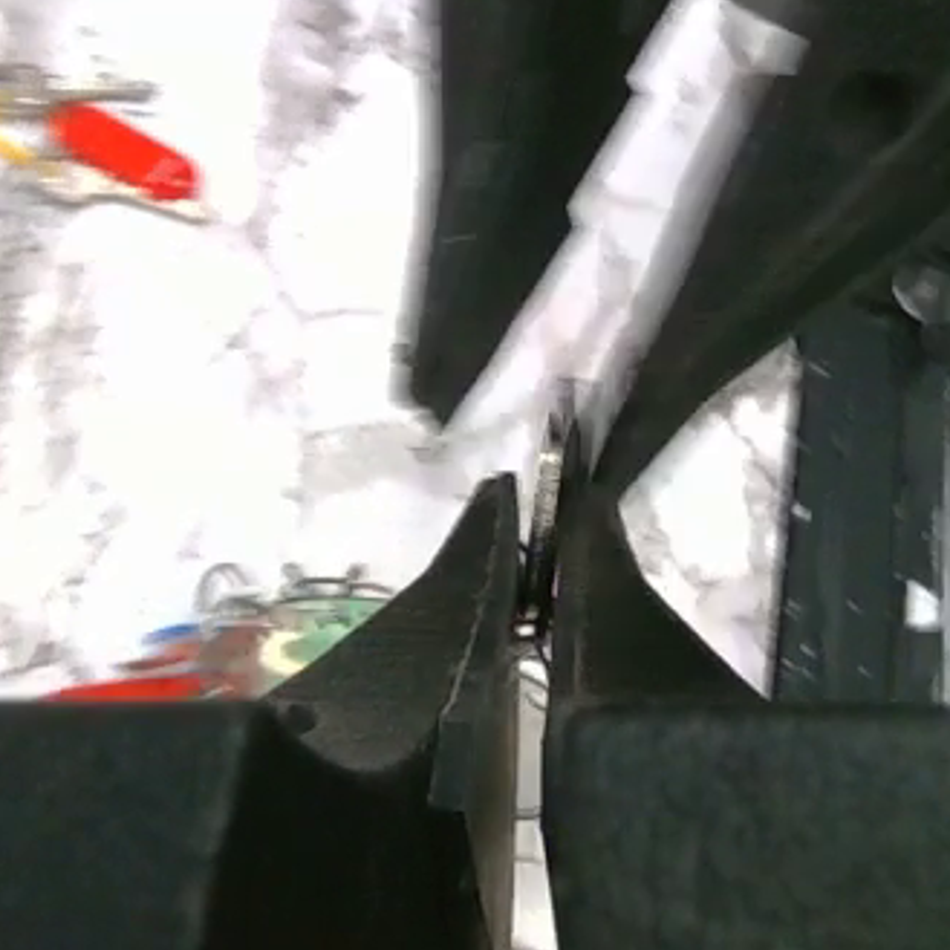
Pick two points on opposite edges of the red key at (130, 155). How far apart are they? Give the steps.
True size: about 5.0 cm
Edges: (53, 116), (197, 190)
Size in the image = sqrt((197 - 53)^2 + (190 - 116)^2) = 162 px
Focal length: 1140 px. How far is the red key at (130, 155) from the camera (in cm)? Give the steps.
Distance from the camera = focal length * true size / size in the image = 1140 * 5.0 / 162 = 35.2 cm
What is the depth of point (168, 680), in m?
0.299
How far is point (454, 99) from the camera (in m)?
0.135
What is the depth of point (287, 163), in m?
0.385
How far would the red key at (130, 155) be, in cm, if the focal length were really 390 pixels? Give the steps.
Distance from the camera = focal length * true size / size in the image = 390 * 5.0 / 162 = 12.0 cm
